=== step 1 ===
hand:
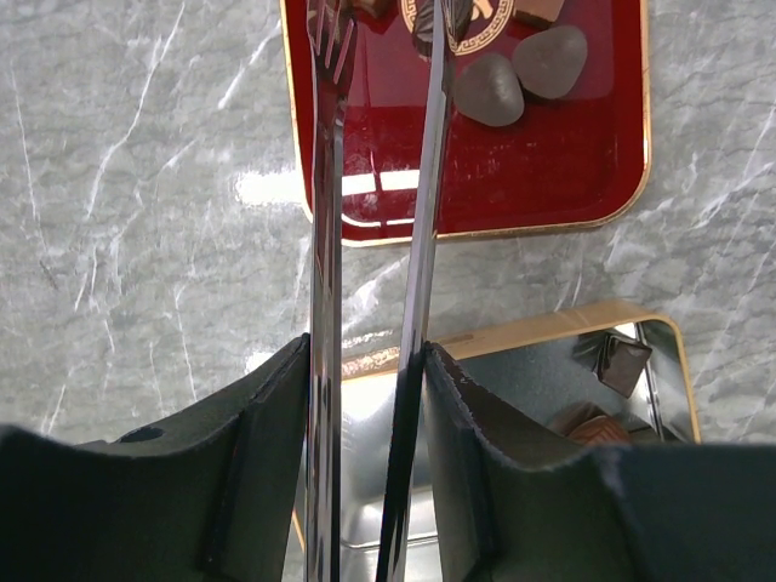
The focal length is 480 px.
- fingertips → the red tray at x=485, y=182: 13.4 centimeters
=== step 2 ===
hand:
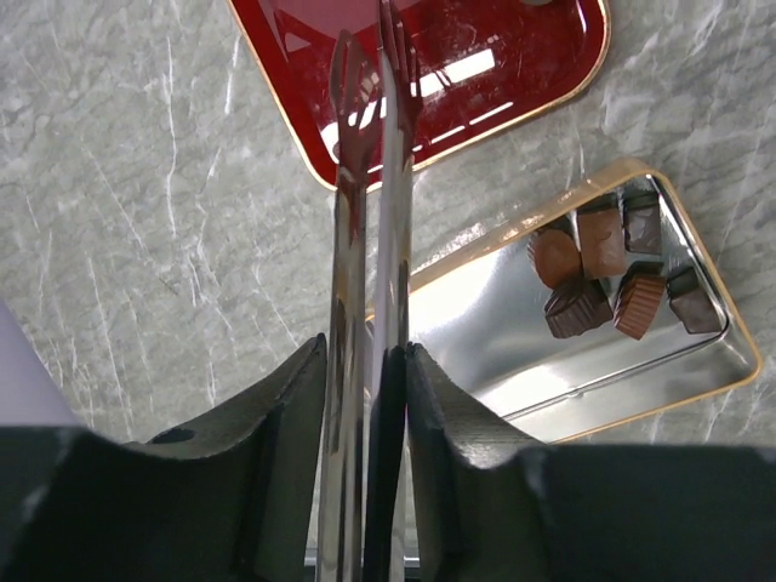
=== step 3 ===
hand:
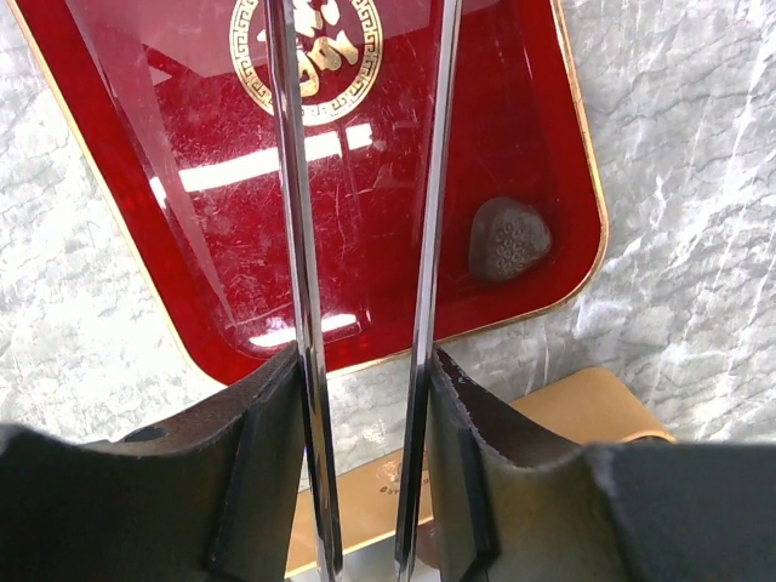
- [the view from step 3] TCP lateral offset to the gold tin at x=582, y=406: right by 8.2 centimeters
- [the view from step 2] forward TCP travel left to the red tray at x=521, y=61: 16.3 centimeters
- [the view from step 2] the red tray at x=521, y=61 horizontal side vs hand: right
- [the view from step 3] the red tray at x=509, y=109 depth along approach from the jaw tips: 8.2 centimeters
